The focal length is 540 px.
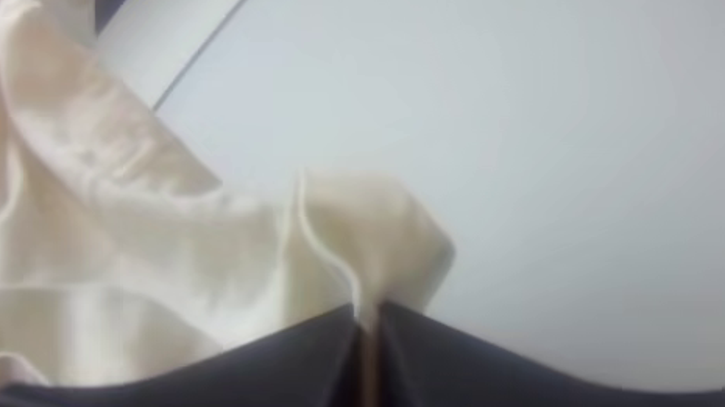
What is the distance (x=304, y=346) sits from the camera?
0.236ft

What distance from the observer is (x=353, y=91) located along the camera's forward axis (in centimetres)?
92.4

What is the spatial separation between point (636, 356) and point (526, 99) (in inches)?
15.85

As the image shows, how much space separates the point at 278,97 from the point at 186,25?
0.454 metres

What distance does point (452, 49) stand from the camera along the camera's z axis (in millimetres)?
852

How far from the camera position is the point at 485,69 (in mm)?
811

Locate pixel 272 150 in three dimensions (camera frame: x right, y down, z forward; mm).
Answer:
(-165, -96, 968)

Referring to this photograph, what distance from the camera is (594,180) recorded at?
2.220 feet

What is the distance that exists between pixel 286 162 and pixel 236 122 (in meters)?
0.175

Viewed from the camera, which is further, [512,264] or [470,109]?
[470,109]

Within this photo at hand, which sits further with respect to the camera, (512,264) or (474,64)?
(474,64)

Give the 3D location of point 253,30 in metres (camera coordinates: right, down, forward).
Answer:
(-0.241, -0.377, 1.116)

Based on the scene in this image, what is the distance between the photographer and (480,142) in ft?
2.547

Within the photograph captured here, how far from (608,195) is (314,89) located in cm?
55.4

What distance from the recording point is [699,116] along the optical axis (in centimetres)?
62.6

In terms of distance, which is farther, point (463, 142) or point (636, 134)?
point (463, 142)

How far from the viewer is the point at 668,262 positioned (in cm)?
59.6
